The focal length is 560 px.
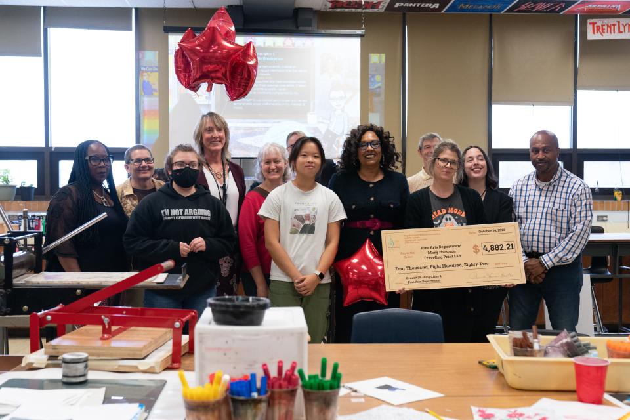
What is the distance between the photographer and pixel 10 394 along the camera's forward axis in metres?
1.57

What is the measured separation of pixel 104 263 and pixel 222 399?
7.89 ft

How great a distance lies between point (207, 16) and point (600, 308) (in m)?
5.50

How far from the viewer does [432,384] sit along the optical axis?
69.8 inches

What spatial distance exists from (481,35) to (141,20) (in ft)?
13.8

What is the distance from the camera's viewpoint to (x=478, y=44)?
7.04 metres

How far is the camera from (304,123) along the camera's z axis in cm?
653

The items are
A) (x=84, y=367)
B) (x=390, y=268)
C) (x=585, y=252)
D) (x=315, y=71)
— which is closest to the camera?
(x=84, y=367)

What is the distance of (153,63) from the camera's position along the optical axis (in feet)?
22.0

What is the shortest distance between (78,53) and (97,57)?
0.75 ft

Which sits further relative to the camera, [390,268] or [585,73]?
[585,73]

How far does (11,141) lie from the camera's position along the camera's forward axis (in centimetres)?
674

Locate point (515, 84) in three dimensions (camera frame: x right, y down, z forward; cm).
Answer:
(254, -159, 707)

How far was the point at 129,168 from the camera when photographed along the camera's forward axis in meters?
3.71

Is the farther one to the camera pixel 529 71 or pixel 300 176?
pixel 529 71

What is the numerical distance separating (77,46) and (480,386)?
6578 mm

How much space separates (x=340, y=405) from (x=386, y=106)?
19.0 ft

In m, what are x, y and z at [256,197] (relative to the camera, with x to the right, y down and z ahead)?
(-0.36, -0.08, 3.50)

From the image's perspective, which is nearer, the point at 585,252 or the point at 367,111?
the point at 585,252

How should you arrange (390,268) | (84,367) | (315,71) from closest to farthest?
(84,367)
(390,268)
(315,71)

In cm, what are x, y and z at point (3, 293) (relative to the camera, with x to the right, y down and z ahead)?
(-118, 31, 212)

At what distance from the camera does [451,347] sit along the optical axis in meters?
2.22

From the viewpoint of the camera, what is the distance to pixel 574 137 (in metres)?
7.18
